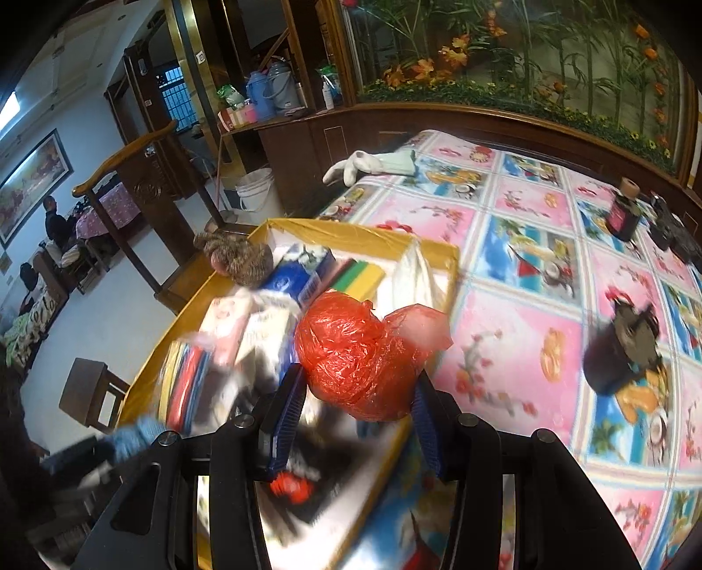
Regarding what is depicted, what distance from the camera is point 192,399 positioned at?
0.18 m

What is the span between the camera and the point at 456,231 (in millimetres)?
307

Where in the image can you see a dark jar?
[622,215]

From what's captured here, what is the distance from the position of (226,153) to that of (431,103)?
5.189 feet

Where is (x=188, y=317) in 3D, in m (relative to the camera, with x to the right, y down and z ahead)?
(-0.171, 0.017, 0.238)

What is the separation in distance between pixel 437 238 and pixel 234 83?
6.768 ft

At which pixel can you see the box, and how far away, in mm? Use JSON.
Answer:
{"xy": [333, 230], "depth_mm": 283}

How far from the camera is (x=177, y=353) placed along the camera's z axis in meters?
0.20

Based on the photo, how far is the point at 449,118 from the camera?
0.97m

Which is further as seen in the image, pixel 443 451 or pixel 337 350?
pixel 337 350

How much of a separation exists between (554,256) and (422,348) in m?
0.27

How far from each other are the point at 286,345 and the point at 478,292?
7.23 inches

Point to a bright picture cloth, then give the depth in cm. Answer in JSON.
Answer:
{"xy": [526, 262], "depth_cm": 25.7}

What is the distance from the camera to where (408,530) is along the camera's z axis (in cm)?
12.7

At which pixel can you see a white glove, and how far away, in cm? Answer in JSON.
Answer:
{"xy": [355, 169], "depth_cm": 41.4}

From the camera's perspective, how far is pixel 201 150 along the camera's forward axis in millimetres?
2776

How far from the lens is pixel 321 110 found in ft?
3.97

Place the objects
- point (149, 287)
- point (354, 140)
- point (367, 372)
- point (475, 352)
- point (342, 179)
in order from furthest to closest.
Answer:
point (149, 287) > point (354, 140) > point (342, 179) > point (475, 352) > point (367, 372)

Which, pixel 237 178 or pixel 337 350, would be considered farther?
pixel 237 178

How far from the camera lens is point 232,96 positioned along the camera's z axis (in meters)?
1.31

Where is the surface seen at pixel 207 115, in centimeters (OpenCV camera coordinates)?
(-113.0, -141.5, 147.0)
